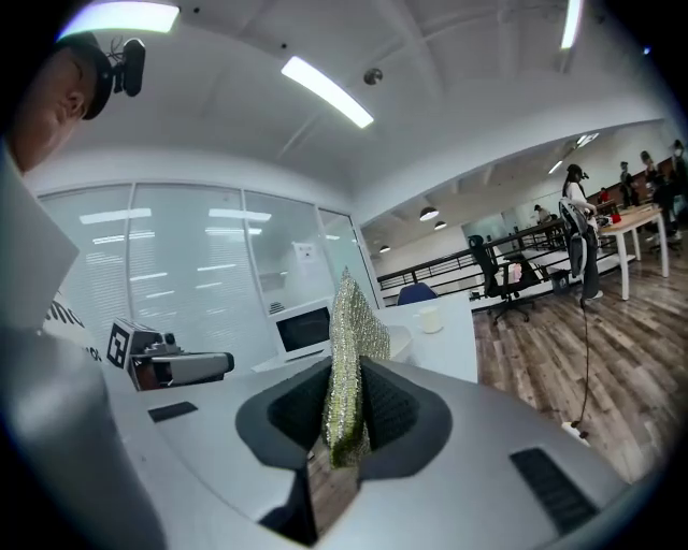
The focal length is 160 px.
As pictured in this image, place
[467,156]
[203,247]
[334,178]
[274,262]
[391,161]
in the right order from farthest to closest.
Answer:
[334,178], [391,161], [467,156], [274,262], [203,247]

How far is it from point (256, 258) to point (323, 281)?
0.942 metres

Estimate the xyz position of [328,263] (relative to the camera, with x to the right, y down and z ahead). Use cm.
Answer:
(-29.1, -16.7, 240.5)

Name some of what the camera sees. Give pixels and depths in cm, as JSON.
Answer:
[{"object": "yellow-green scrubber", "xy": [352, 321], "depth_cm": 11.5}]

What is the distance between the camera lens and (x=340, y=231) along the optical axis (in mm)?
2902

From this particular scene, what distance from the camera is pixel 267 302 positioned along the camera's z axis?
1.517 metres

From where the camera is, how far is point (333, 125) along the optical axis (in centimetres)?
211.0

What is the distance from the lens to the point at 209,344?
3.236ft

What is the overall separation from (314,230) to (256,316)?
4.920 ft

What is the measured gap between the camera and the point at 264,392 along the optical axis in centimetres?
5.3

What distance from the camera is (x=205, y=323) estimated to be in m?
1.017

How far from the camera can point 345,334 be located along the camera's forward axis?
0.106 metres

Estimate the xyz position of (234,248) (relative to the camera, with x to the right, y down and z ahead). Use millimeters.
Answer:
(-1095, -254, 1382)

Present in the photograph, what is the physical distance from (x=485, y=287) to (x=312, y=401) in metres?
2.292

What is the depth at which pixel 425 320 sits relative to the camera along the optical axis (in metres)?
0.597

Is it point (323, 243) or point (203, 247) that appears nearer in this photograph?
point (203, 247)

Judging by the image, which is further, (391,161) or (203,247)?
(391,161)

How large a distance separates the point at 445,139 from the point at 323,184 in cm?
241.5
